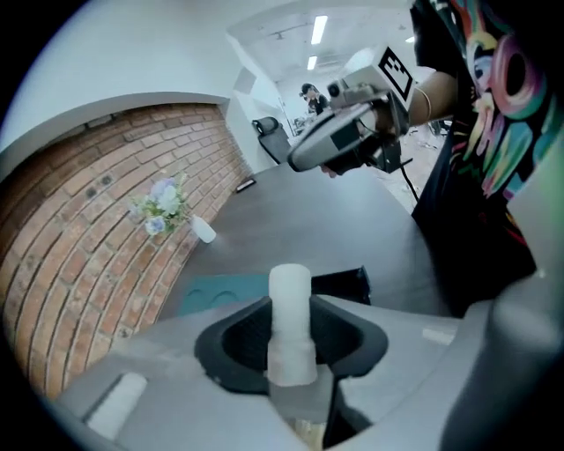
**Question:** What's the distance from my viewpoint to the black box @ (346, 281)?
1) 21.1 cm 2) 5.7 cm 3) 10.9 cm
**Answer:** 1) 21.1 cm

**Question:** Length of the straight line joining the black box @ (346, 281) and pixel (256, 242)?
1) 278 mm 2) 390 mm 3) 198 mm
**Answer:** 1) 278 mm

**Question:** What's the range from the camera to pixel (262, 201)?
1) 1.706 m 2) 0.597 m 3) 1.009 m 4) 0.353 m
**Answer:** 2) 0.597 m

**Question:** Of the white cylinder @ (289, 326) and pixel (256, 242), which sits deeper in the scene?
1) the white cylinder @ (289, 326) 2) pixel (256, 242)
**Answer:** 2) pixel (256, 242)

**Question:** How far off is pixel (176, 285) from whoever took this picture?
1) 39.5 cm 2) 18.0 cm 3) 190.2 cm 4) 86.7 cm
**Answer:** 1) 39.5 cm

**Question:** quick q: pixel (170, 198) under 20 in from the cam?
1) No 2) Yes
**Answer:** 2) Yes

